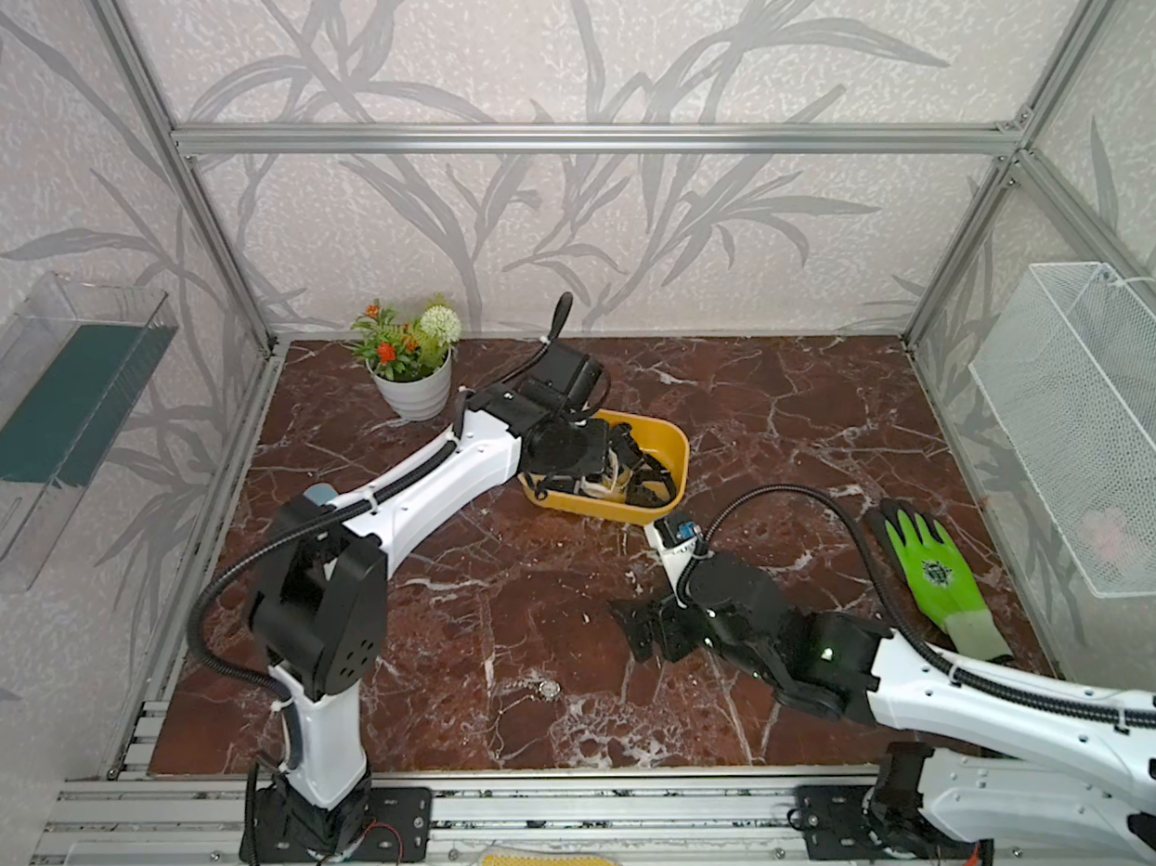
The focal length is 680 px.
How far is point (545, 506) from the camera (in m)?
1.005
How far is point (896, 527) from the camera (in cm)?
96.7
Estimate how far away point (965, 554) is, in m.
0.953
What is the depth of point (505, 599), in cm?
92.7
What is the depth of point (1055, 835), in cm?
53.8
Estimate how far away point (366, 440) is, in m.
1.094
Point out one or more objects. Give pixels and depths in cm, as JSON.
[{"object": "artificial green flower plant", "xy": [397, 349], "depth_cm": 100.5}, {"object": "green and black work glove", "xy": [936, 571], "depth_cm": 92.3}]
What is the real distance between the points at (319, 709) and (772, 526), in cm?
68.0
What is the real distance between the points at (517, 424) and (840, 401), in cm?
72.8
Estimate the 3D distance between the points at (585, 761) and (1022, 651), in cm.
57.8
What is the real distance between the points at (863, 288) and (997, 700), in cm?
85.6
